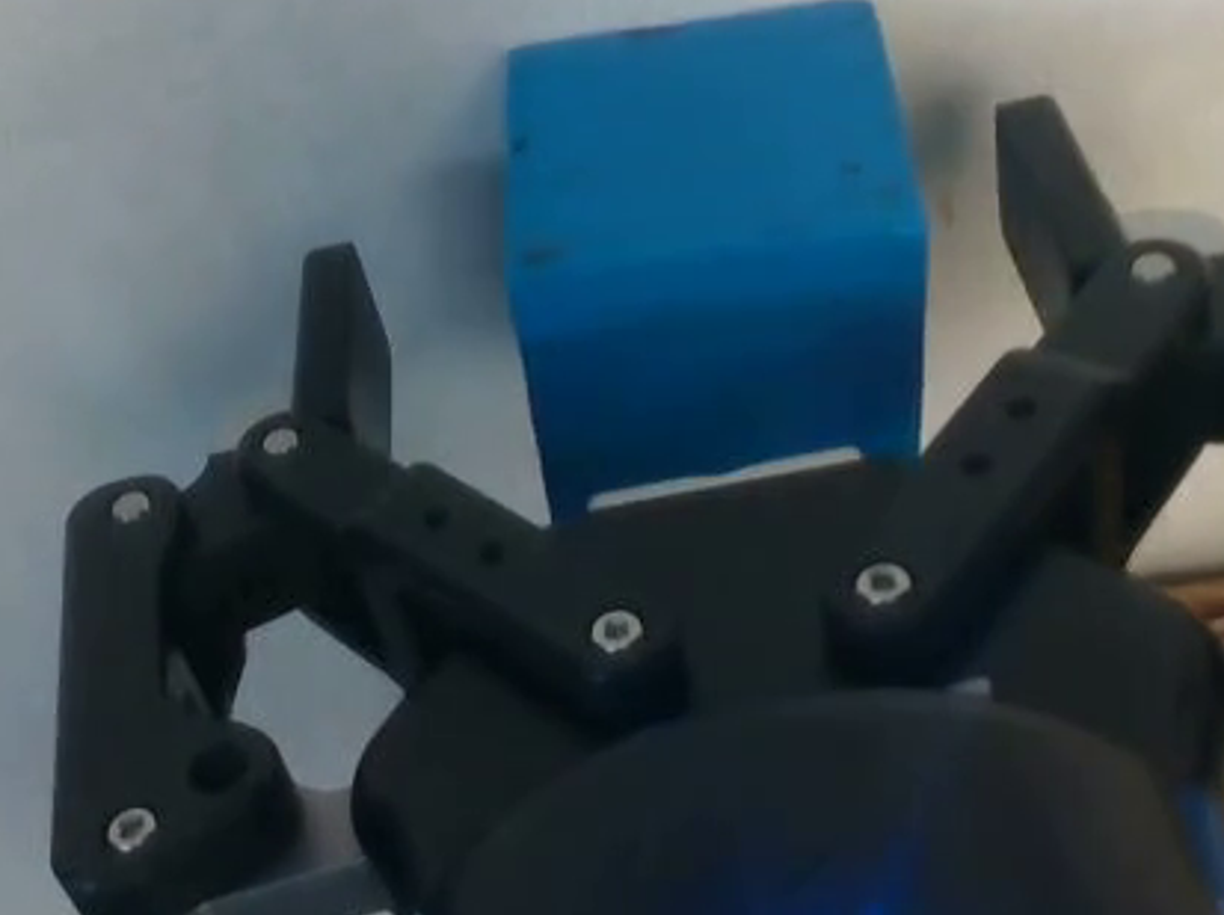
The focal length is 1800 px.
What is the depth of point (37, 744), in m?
0.366
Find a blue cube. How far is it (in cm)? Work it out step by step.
Position in the image: (715, 205)
Opposite edges: (511, 288), (922, 212)
Span in the image = sqrt((922 - 511)^2 + (288 - 212)^2) = 418 px
Real span: about 4.9 cm
Distance from the camera = focal length * real span / span in the image = 1800 * 4.9 / 418 = 21.1 cm
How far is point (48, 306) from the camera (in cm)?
28.5
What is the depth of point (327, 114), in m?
0.258
